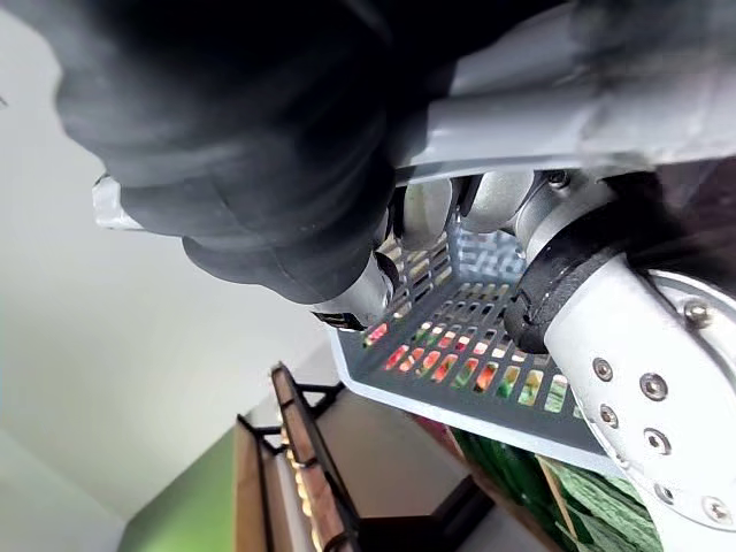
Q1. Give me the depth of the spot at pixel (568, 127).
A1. 58 mm.

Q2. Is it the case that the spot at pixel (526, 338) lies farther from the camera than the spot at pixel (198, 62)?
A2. Yes.

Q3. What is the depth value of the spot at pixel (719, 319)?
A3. 88 mm.

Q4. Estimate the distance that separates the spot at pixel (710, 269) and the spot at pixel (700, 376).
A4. 31 mm.

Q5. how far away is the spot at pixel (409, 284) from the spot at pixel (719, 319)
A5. 299 mm.

